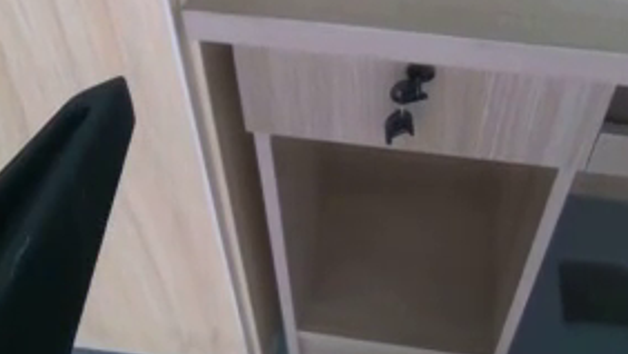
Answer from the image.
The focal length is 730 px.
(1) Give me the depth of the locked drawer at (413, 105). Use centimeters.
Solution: About 52.4 cm
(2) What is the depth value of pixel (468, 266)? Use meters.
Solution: About 0.931 m
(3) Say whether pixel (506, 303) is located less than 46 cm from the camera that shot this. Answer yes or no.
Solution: No
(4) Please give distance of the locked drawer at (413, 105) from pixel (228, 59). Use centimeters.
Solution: About 15.2 cm
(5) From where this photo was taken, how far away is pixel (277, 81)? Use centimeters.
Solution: About 52.6 cm
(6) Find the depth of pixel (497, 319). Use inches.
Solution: About 32.9 in
